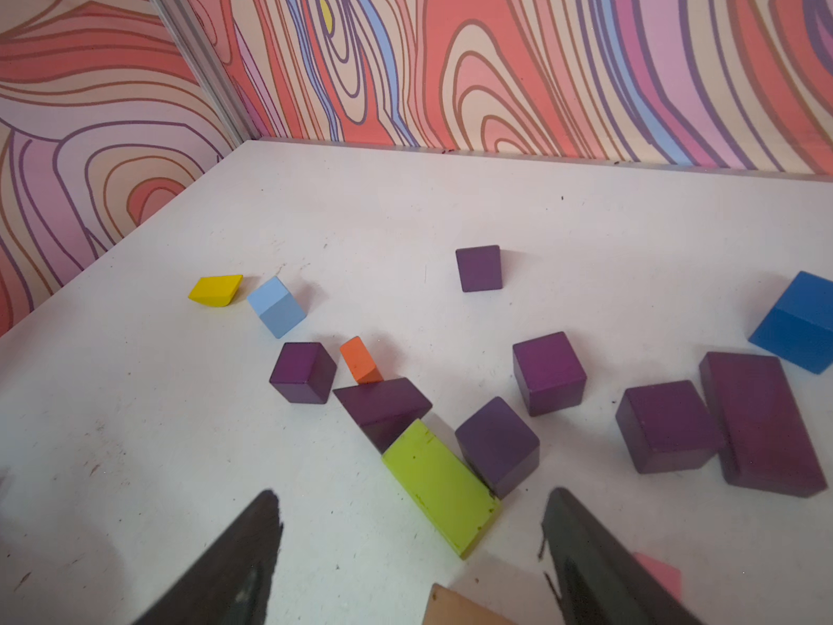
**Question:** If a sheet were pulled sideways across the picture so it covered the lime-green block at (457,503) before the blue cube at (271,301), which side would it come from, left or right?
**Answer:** right

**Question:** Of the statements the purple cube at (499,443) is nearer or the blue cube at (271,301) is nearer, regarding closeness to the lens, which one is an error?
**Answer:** the blue cube is nearer

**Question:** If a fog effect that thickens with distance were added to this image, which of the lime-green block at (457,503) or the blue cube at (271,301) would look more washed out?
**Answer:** the blue cube

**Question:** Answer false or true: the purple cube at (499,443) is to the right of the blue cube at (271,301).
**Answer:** true

